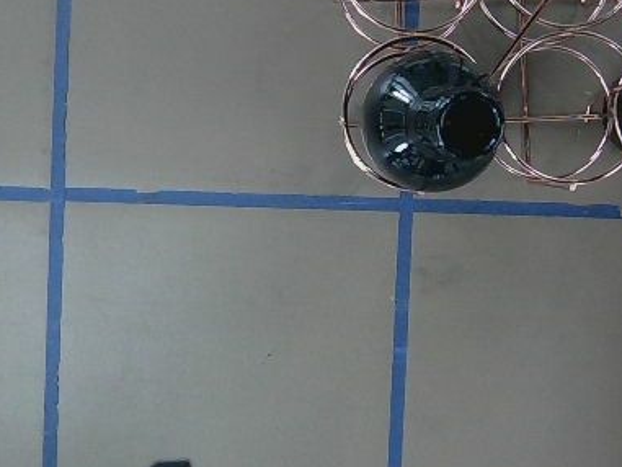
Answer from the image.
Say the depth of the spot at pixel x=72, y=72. Depth: 0.534 m.
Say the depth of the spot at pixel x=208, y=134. Depth: 0.533 m.
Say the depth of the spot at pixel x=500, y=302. Depth: 0.533 m.
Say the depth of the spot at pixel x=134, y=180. Depth: 0.539 m.
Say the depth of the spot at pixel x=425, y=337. Depth: 0.538 m.
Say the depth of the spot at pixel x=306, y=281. Depth: 0.539 m.
